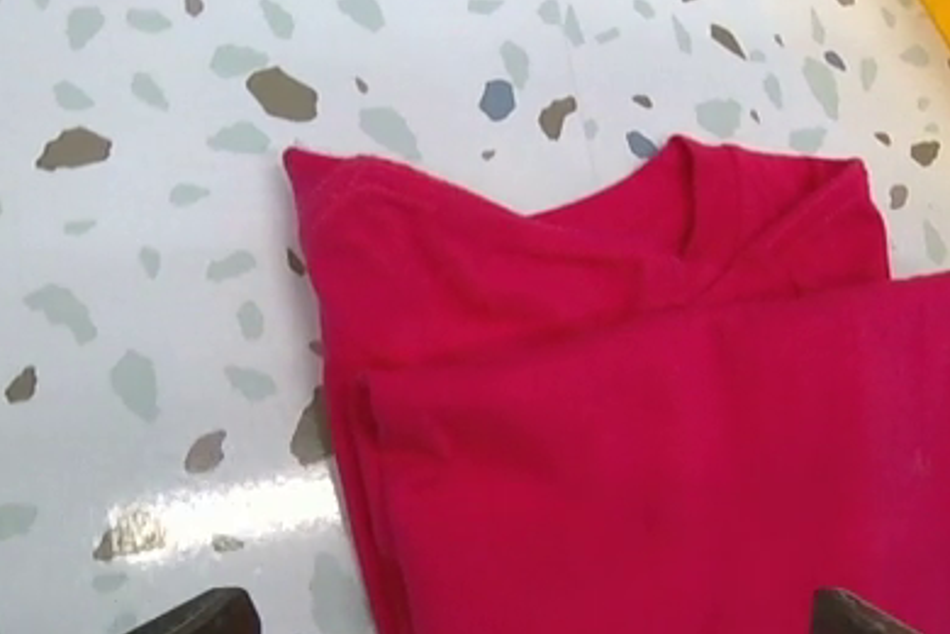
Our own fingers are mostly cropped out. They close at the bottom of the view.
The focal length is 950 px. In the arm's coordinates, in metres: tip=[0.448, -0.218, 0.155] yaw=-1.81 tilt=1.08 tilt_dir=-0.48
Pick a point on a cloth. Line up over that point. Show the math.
Cloth: pixel (644, 413)
Going straight down, the gripper lands at: (347, 620)
Offset right in the image ≈ 0.088 m
Offset up in the image ≈ 0.066 m
Image right, in the arm's axes = (cos(yaw), sin(yaw)) = (cos(-1.81), sin(-1.81)) = (-0.237, -0.972)
Image up, in the arm's axes = (-sin(yaw), cos(yaw)) = (0.972, -0.237)
Move = offset right × image right + offset up × image up = 0.088 × (-0.237, -0.972) + 0.066 × (0.972, -0.237) = (0.043, -0.101) m
New position = tip + move = (0.448, -0.218) + (0.043, -0.101) = (0.491, -0.319) m
Distance to move = √(0.043² + (-0.101)²) = 0.110 m
Lined up already (within 0.02 m)? 0.110 ≥ 0.02, so no
